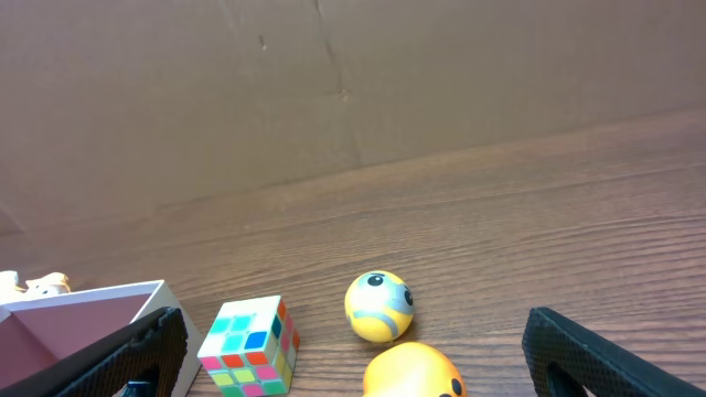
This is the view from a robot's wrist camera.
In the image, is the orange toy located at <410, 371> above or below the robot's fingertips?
In the image, the orange toy located at <410, 371> is below the robot's fingertips.

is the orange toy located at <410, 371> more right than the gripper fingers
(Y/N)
Y.

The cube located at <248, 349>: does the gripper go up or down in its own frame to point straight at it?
It's down in the gripper's frame.

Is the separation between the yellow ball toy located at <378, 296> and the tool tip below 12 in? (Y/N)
Y.

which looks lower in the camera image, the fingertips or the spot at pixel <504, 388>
In the camera image, the spot at pixel <504, 388> appears lower than the fingertips.

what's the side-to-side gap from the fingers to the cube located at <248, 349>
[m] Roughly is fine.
Maybe 0.08 m left.

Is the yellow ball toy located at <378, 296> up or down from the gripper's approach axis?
Go down.

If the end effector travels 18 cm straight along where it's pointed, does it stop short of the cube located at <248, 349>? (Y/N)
N.

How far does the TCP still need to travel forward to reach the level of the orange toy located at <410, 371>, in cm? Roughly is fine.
Still 8 cm.

